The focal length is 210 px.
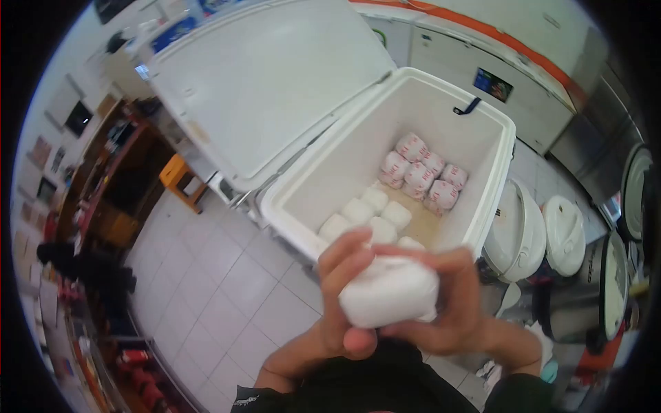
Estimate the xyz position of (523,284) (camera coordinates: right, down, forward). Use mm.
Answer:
(642, 227, 473)

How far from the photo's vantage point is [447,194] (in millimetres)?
506

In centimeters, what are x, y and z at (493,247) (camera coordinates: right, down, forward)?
(34.7, 6.6, 36.4)

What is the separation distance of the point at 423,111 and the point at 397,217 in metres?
0.296

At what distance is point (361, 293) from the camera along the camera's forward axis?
13.1 centimetres

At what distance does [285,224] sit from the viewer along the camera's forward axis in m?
0.289

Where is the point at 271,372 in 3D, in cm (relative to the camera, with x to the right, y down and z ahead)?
(-10.5, 25.8, 27.2)

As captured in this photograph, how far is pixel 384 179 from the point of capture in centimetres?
60.9

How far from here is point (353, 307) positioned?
0.132m

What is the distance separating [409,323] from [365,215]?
1.269ft

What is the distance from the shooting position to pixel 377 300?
12.6 cm

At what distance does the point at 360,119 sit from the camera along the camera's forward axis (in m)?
0.367

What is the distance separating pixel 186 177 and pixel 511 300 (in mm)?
2448

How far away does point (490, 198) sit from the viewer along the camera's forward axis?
0.890ft

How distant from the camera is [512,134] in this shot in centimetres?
30.1
